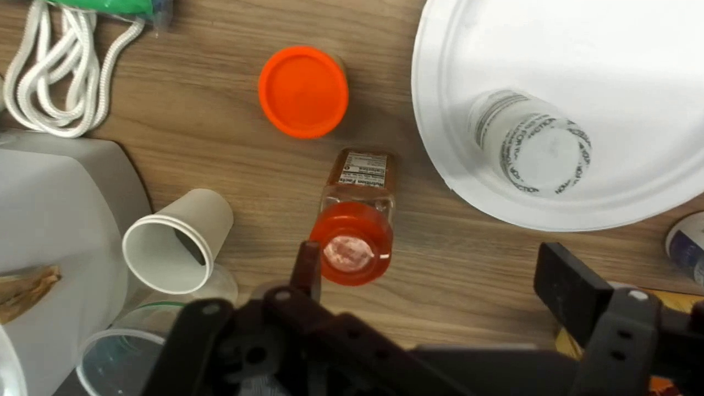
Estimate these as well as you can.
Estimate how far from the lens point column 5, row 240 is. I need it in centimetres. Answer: 20.7
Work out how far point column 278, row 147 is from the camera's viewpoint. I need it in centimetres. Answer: 29.9
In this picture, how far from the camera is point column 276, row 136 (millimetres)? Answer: 295
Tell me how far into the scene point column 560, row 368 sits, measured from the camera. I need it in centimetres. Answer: 9.0
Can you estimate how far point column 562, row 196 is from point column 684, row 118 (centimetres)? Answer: 8.5
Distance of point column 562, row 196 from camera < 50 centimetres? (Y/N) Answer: Y
